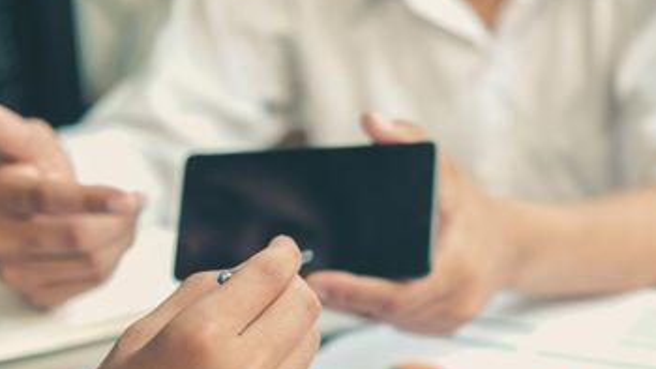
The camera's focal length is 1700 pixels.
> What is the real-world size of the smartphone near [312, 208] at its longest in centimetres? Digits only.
14.7
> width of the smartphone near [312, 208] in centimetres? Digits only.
7.1
